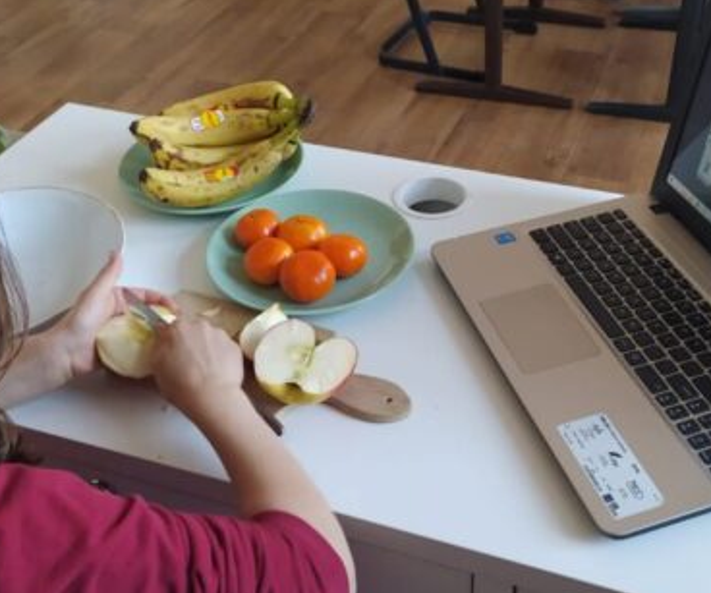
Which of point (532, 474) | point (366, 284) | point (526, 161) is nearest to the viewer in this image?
point (532, 474)

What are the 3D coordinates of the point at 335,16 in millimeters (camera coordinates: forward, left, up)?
(3205, 66, 924)

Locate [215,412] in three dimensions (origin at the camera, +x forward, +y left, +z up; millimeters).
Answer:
(795, 113, -94)

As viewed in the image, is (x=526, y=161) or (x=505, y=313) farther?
(x=526, y=161)

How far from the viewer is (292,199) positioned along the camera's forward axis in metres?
1.08

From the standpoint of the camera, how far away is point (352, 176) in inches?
45.0

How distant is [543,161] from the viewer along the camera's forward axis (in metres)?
2.47

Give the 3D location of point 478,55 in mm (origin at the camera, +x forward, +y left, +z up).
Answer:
(2931, -373, 733)

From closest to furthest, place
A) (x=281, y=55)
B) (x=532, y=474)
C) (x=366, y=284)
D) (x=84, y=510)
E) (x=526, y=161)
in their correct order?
(x=84, y=510)
(x=532, y=474)
(x=366, y=284)
(x=526, y=161)
(x=281, y=55)

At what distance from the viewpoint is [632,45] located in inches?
115

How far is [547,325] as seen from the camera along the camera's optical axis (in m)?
0.88

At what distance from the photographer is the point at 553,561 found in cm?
71

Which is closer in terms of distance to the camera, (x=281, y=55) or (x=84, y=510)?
(x=84, y=510)

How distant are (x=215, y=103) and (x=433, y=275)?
419 millimetres

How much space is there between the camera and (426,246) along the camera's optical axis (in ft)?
3.34

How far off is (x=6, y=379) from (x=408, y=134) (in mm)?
1849

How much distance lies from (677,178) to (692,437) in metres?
0.32

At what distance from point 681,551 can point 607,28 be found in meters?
2.61

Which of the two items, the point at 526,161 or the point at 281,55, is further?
the point at 281,55

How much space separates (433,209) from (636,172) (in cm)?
146

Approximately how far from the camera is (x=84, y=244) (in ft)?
3.45

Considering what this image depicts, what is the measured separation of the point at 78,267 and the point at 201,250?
0.13 metres

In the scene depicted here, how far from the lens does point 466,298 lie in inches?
36.3
